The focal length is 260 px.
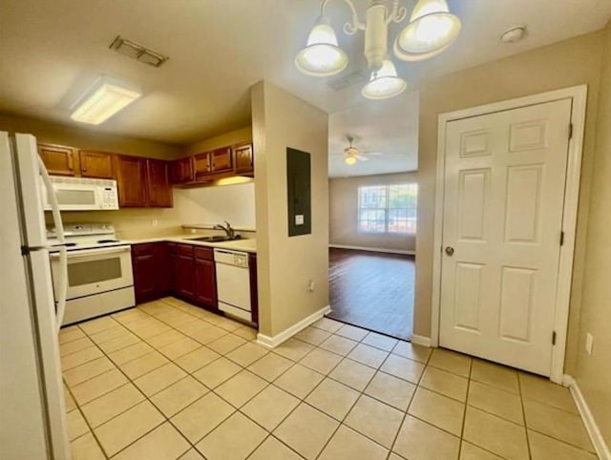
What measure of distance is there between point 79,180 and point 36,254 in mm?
2766

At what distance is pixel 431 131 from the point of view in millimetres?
2295

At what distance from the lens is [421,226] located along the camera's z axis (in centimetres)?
241

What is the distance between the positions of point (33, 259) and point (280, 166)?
5.95 feet

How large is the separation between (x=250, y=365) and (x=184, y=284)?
75.2 inches

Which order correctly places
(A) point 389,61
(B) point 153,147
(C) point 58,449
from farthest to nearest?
(B) point 153,147 → (A) point 389,61 → (C) point 58,449

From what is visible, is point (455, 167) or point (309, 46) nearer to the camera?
point (309, 46)

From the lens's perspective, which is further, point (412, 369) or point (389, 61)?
point (412, 369)

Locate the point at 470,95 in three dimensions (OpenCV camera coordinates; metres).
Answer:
(1.35, -1.10, 2.12)

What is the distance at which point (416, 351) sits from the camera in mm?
2373

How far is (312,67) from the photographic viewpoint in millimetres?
1327

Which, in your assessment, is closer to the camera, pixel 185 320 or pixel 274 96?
pixel 274 96

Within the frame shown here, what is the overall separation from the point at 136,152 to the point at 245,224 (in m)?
2.07

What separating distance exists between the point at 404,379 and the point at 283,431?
1.01 m

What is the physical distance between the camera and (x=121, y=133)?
364 centimetres

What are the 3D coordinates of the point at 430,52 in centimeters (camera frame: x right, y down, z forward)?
(58, -82, 120)

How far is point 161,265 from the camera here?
377cm

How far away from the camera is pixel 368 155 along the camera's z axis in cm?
527

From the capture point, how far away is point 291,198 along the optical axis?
2646 mm

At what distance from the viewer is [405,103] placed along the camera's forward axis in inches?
114

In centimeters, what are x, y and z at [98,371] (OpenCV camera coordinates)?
(-171, 117, 214)

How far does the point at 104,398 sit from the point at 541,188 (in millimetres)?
3486

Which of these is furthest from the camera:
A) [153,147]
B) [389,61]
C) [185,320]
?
[153,147]
